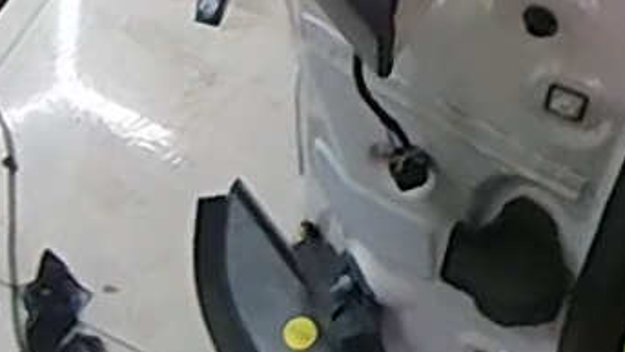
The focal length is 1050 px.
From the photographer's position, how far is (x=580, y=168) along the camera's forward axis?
0.536 m

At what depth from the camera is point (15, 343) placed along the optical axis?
1.564 meters

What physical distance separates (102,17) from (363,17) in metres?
1.526

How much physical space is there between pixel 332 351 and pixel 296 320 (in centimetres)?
3.7

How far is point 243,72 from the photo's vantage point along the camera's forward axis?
171.2cm

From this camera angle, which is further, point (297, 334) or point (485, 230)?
point (297, 334)

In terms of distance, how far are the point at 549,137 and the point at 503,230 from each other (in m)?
0.074

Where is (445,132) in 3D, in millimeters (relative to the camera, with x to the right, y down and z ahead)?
(73, -24, 578)

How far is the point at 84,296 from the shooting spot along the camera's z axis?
1585 millimetres

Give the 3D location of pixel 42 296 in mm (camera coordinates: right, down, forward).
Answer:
(-407, 182, 1590)

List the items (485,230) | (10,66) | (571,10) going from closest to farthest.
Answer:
1. (571,10)
2. (485,230)
3. (10,66)

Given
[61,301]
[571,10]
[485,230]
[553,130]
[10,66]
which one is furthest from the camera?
[10,66]

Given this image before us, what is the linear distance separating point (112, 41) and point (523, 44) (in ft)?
4.475

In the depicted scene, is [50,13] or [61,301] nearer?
[61,301]

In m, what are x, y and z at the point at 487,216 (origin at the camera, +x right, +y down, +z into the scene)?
(0.099, 0.023, 0.598)

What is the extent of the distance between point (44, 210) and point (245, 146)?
13.29 inches

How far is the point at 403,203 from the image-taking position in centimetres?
63.3

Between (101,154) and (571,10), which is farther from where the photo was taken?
(101,154)

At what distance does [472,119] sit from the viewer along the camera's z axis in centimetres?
56.0

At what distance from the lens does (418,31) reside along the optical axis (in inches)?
21.00

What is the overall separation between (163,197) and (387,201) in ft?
3.466

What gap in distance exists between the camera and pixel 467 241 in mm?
597

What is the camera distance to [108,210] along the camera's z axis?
65.52 inches
